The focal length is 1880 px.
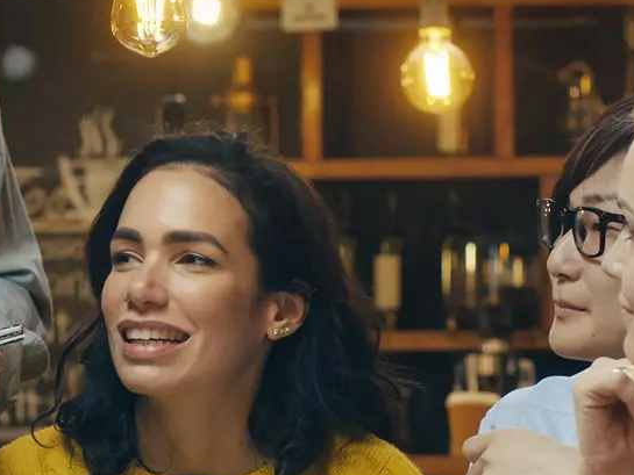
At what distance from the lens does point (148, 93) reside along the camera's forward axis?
5.76 m

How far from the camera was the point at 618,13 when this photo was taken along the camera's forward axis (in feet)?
19.0

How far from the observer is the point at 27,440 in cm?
274

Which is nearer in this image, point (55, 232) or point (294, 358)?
point (294, 358)

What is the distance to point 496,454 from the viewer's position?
2.00 m

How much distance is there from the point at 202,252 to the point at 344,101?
122 inches

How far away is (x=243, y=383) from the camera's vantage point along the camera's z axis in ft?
9.39

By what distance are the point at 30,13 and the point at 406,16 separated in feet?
3.81

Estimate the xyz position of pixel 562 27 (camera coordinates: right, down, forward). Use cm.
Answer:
(76, -65, 591)

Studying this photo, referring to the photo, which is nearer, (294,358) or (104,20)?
(294,358)

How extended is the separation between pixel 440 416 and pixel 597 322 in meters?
3.14

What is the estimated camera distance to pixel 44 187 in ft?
18.6

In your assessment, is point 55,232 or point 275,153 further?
point 55,232

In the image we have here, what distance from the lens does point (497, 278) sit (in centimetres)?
555

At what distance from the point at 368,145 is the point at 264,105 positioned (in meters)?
0.36

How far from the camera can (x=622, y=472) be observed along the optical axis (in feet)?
5.66

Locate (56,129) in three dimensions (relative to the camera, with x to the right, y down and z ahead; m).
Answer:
(-0.79, -0.33, 5.69)

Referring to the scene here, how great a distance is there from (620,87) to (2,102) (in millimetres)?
1882

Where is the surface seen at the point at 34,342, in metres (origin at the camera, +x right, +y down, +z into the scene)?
(-0.41, 0.15, 2.69)

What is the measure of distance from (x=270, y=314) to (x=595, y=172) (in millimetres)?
580

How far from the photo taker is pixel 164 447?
276 cm
